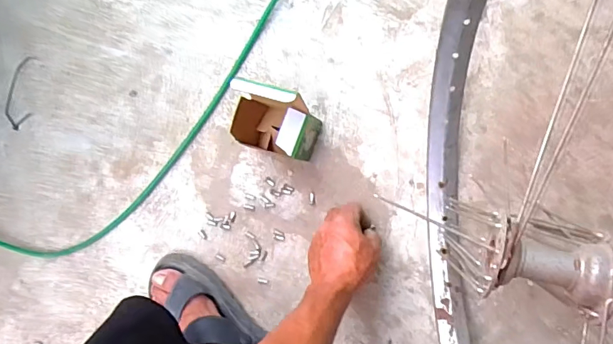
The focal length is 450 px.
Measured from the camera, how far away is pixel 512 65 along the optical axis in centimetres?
56.4

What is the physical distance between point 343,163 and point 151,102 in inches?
12.78

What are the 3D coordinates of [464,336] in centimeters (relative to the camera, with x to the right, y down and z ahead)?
(19.4, 20.1, 53.1)

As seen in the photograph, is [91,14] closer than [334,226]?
No

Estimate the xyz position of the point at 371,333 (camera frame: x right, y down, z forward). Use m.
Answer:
(0.093, 0.227, 0.617)

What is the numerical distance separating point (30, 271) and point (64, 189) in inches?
6.55

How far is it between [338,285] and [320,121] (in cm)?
25.2

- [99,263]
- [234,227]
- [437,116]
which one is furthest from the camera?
[99,263]

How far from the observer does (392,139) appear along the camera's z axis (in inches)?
24.00

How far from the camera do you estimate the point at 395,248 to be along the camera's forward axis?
0.605 metres

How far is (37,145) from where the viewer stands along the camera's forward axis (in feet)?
2.654

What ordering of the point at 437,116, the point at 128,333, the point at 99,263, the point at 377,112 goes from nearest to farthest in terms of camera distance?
the point at 128,333, the point at 437,116, the point at 377,112, the point at 99,263

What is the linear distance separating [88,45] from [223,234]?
15.28 inches

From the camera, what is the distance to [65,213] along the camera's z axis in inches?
31.07

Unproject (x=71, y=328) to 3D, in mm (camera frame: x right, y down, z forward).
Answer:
(-395, 266, 771)

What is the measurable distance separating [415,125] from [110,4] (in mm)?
531

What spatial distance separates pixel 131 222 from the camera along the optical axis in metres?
0.738

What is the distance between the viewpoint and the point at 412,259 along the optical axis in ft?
1.968

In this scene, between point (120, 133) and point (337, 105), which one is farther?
point (120, 133)

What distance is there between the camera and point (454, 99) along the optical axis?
52.4 centimetres

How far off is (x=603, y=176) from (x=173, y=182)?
1.968 feet

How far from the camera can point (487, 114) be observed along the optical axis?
57.2cm

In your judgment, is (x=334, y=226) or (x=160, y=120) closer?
(x=334, y=226)
